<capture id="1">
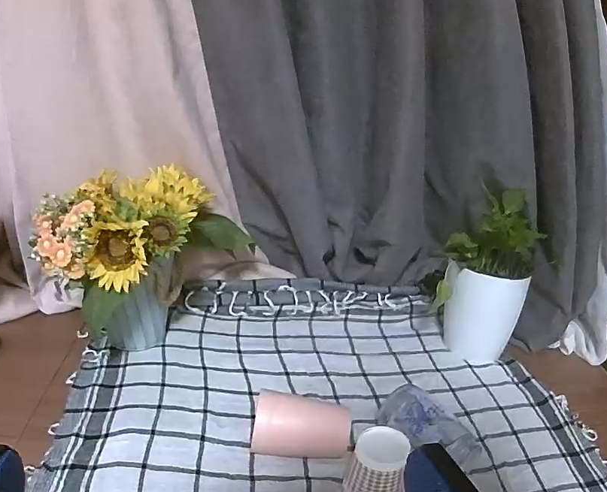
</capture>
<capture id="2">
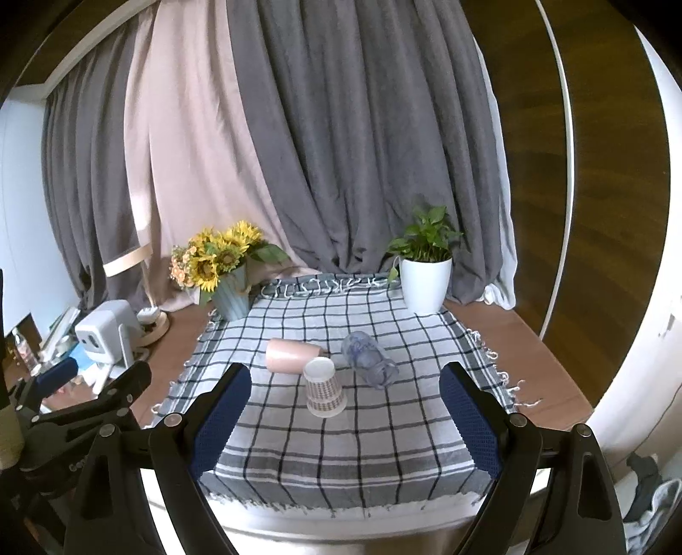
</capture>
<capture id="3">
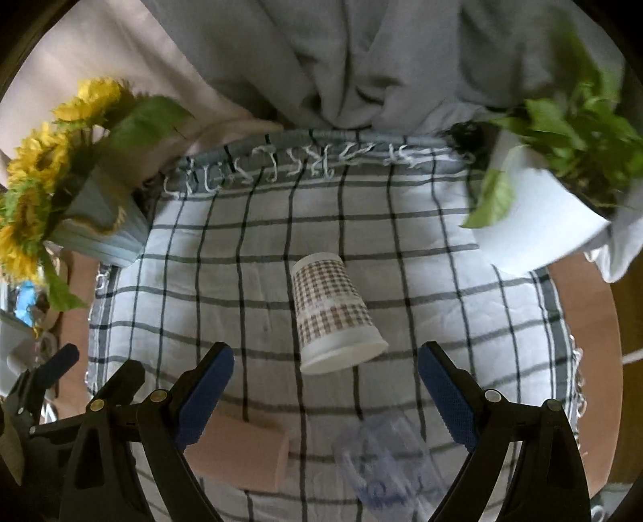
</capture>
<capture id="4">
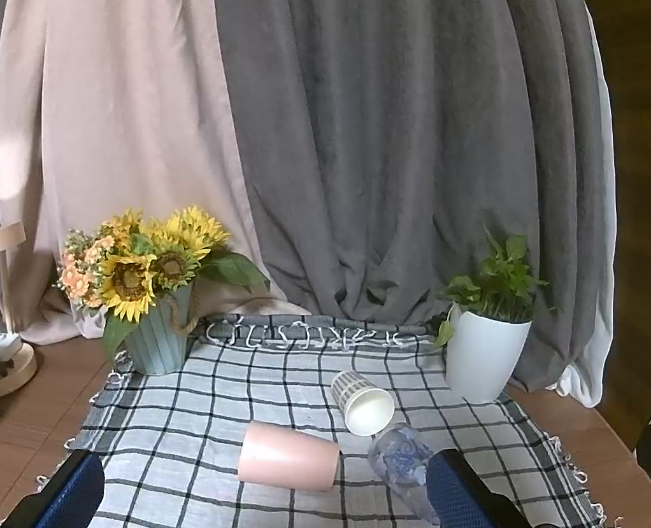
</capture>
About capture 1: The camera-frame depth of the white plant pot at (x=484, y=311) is six hundred sixty-six millimetres.
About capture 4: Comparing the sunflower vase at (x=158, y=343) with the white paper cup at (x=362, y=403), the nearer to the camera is the white paper cup.
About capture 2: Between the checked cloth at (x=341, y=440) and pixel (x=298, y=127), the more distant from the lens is pixel (x=298, y=127).
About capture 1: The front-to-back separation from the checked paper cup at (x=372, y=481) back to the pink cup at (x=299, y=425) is ninety millimetres.
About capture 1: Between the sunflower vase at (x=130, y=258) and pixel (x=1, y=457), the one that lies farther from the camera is the sunflower vase at (x=130, y=258).
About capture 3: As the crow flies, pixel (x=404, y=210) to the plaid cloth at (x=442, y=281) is one hundred millimetres.
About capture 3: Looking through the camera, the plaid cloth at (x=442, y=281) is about two hundred forty-seven millimetres away.
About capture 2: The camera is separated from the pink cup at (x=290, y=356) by four hundred ninety-nine millimetres.
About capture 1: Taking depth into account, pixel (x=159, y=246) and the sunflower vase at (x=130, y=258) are forty millimetres apart.
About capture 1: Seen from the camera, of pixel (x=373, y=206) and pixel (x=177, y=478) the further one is pixel (x=373, y=206).
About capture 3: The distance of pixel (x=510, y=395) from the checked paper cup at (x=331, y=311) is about two hundred twenty-one millimetres.
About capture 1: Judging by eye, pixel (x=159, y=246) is five hundred sixty-eight millimetres from the camera.
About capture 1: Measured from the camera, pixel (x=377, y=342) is seven hundred forty-seven millimetres away.
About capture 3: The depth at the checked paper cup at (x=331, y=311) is one hundred eighty-six millimetres.
